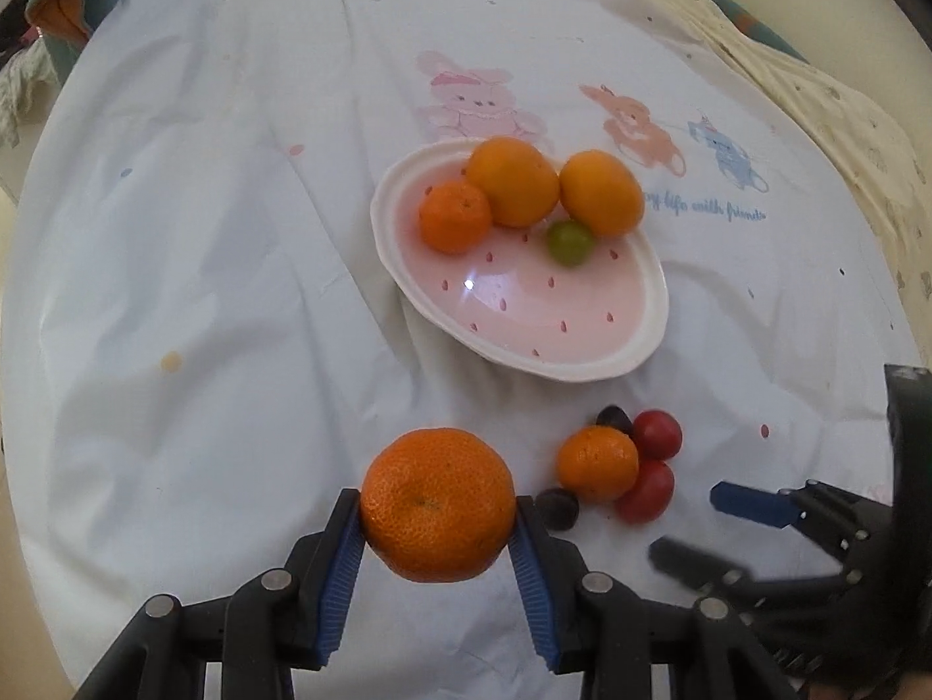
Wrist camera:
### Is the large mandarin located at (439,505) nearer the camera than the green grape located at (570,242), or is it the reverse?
The large mandarin.

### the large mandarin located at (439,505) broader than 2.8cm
Yes.

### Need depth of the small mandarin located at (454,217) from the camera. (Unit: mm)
208mm.

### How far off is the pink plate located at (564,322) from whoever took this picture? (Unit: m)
0.238m.

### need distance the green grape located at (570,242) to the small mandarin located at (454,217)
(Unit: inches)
3.3in.

